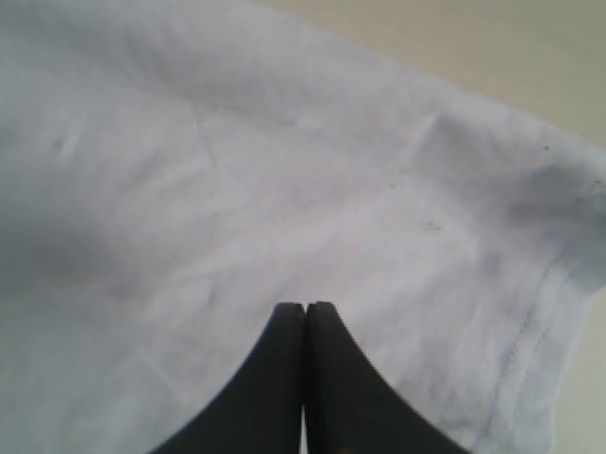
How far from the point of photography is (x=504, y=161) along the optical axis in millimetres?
177

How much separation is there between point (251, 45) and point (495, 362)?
0.133 m

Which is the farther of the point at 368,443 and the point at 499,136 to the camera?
the point at 499,136

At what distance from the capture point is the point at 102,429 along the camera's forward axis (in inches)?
6.27

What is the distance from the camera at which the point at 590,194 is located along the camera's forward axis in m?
0.181

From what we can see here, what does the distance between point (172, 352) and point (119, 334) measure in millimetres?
17

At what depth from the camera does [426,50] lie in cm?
17.3

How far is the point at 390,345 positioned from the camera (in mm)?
171

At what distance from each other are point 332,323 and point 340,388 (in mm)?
24

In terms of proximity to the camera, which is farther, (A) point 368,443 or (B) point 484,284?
(B) point 484,284

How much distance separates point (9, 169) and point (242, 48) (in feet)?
0.262

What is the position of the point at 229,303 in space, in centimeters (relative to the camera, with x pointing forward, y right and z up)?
(16.4, -2.3, -2.4)

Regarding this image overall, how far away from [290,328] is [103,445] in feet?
0.305

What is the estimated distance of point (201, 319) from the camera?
0.163 m

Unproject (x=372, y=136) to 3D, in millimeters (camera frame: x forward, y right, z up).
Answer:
(171, 23, 30)

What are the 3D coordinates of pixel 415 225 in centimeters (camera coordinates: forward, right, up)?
(17.2, 3.8, 0.1)

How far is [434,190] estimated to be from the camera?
6.83 inches

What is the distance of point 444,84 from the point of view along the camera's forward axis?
17.4cm

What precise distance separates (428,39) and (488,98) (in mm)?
29

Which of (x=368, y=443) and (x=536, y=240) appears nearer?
(x=368, y=443)

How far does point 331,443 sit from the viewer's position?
0.220 ft
